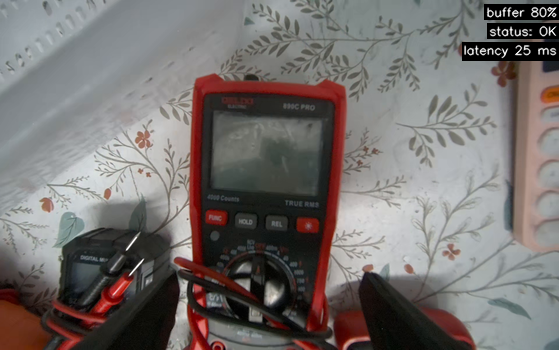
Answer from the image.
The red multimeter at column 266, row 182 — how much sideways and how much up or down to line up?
Move 3 millimeters left and 39 millimeters up to align with the red multimeter at column 266, row 182.

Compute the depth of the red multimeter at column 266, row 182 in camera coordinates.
It's roughly 100 millimeters from the lens.

